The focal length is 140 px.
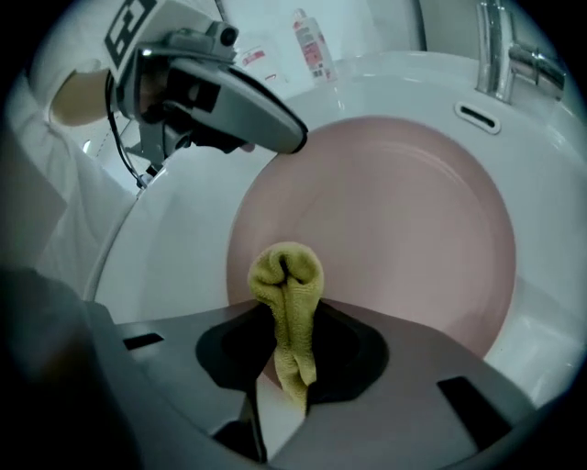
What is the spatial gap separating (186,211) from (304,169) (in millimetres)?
246

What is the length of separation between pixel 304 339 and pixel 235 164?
0.284 m

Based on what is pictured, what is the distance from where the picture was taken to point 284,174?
11.9 cm

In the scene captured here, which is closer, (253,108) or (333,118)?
(253,108)

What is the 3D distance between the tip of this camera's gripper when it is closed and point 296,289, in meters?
0.051

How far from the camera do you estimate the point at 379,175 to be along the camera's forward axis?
0.342 ft

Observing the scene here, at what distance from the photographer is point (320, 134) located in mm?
112

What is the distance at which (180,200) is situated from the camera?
0.763ft

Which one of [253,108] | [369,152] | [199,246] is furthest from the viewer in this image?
[199,246]

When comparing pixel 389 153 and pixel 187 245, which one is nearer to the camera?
pixel 389 153

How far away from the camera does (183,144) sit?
0.372 feet

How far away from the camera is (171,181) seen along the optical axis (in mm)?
242

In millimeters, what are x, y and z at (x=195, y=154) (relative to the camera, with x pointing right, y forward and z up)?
(-225, 249, 176)

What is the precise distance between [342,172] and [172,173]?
362 millimetres

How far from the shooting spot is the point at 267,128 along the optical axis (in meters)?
0.096

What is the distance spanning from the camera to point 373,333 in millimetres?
40

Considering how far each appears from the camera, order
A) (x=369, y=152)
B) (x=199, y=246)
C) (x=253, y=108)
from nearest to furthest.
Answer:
1. (x=253, y=108)
2. (x=369, y=152)
3. (x=199, y=246)

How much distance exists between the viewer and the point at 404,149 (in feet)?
0.310

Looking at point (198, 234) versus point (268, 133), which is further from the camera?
point (198, 234)

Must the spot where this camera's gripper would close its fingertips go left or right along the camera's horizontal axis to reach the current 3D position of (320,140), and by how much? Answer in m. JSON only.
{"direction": "right", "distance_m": 0.030}

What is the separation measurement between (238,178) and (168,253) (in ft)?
0.662

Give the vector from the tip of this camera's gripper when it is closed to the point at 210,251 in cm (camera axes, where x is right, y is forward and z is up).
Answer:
(-13.7, 10.6, 2.2)

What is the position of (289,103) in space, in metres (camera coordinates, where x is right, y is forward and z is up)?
(-0.014, 0.237, 0.282)

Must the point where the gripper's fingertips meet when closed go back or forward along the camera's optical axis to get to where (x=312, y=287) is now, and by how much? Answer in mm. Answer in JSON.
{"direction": "back", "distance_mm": 43}

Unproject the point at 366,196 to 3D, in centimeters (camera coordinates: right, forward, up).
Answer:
(5.9, 10.7, 3.0)

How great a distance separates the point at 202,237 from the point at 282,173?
0.627 feet

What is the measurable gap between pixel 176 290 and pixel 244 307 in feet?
0.807
